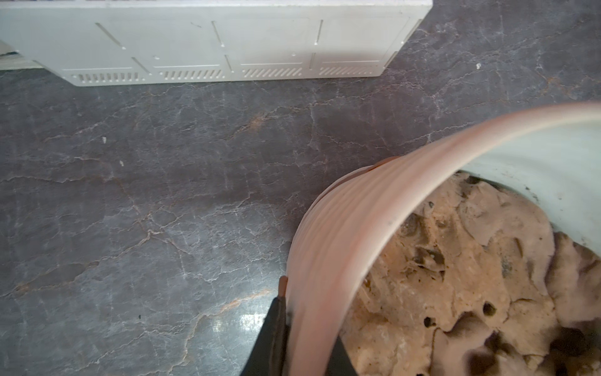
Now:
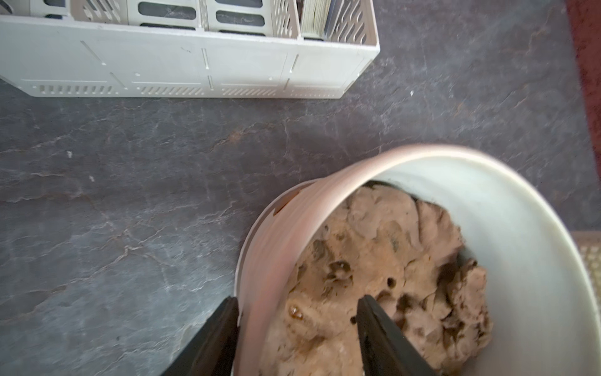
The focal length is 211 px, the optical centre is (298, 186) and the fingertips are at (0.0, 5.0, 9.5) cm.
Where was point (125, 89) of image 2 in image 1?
[149, 74]
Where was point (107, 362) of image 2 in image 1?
[130, 337]
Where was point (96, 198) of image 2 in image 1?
[124, 182]
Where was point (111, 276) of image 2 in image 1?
[135, 258]
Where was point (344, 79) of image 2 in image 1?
[384, 50]
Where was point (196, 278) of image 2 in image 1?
[211, 269]
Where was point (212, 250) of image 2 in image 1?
[228, 242]
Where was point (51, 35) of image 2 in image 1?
[69, 19]
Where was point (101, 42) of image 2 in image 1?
[114, 22]
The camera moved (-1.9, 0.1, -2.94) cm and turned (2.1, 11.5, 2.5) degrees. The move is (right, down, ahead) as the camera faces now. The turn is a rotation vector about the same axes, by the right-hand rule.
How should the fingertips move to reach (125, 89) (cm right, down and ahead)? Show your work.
Match in image 1: (149, 74)
Lens distortion: small
With the camera's turn undone = (149, 74) rotated by (-2.1, -11.5, -2.5) degrees = (72, 72)
Disparity in x = 72 - 125 = -53 px
Pixels from centre = 72 - 298 = -226 px
Depth = (focal length * move right - pixels from centre * move ahead) / disparity = (211 * (-1.9) - (-226) * (-2.94)) / (-53) = (-400.9 - 664.44) / (-53) = -1065.34 / (-53) = 20.1 cm
Right of the camera ≈ -16.6 cm
Down from the camera ≈ -8.7 cm
From the fingertips = (right, down, depth) - fingertips = (-16.6, -8.7, 20.1) - (0.0, 5.0, 9.5) = (-16.6, -13.7, 10.6) cm
Would closing now pinch that exact spot? no
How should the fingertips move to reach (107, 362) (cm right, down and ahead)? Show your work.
Match in image 1: (130, 337)
Lens distortion: small
With the camera's turn undone = (130, 337) rotated by (-2.1, -11.5, -2.5) degrees = (48, 394)
Disparity in x = 48 - 107 = -59 px
Pixels from centre = 48 - 298 = -250 px
Depth = (focal length * move right - pixels from centre * move ahead) / disparity = (211 * (-1.9) - (-250) * (-2.94)) / (-59) = (-400.9 - 735) / (-59) = -1135.9 / (-59) = 19.3 cm
Right of the camera ≈ -17.6 cm
Down from the camera ≈ 15.1 cm
From the fingertips = (right, down, depth) - fingertips = (-17.6, 15.1, 19.3) - (0.0, 5.0, 9.5) = (-17.6, 10.1, 9.8) cm
Would closing now pinch that exact spot? no
